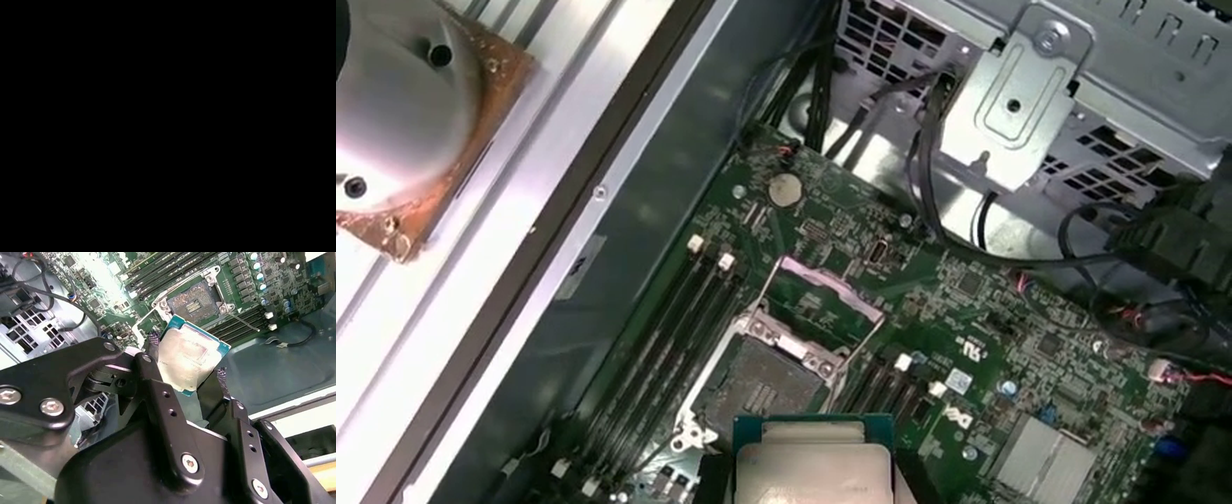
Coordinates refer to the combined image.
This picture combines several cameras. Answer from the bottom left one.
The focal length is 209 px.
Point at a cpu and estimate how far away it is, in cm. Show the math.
Position in the image: (191, 354)
Endpoints: (160, 342), (210, 372)
Apparent span = sqrt((210 - 160)**2 + (372 - 342)**2) = 58 px
Real span ~ 4.1 cm
Distance = focal length * real span / apparent span = 209 * 4.1 / 58 = 14.8 cm
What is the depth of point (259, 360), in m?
0.28
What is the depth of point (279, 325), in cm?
30.8
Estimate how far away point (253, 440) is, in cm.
9.0
